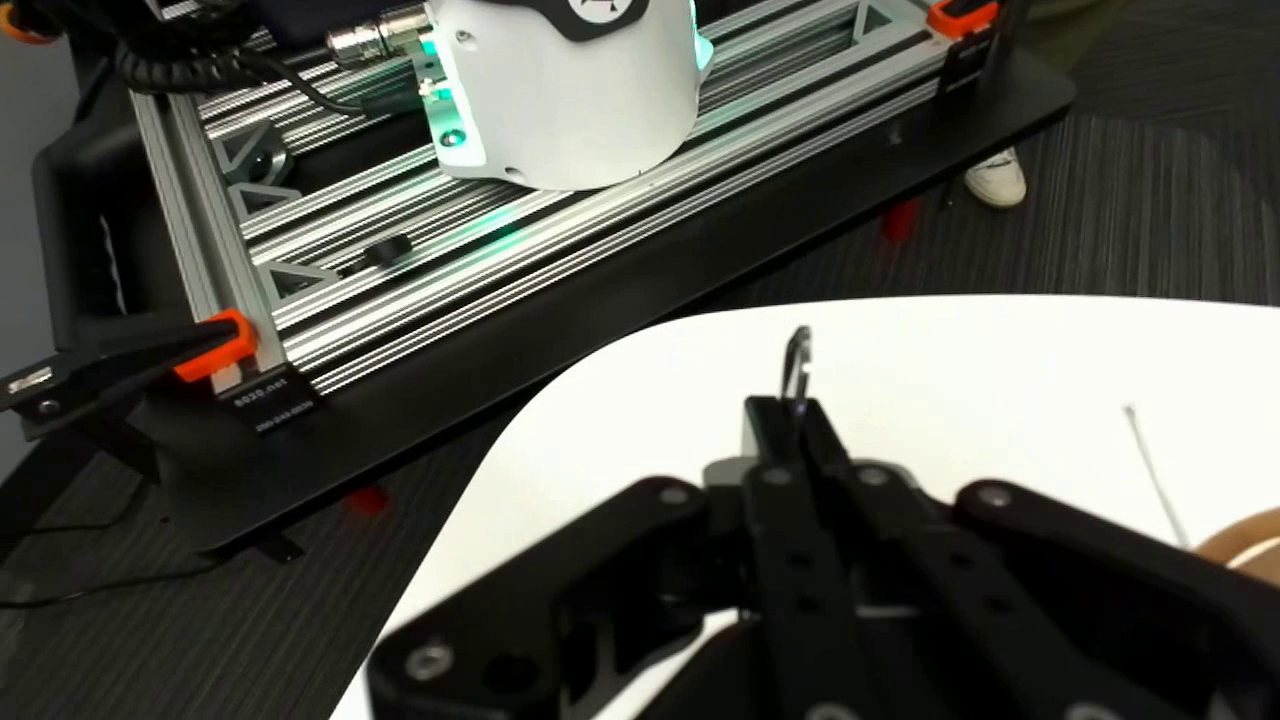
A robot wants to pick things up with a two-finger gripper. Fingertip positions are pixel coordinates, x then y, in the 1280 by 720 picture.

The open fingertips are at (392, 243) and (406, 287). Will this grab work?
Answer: Yes

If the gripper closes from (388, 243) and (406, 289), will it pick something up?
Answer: Yes

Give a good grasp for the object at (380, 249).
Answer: [[350, 290], [445, 242]]

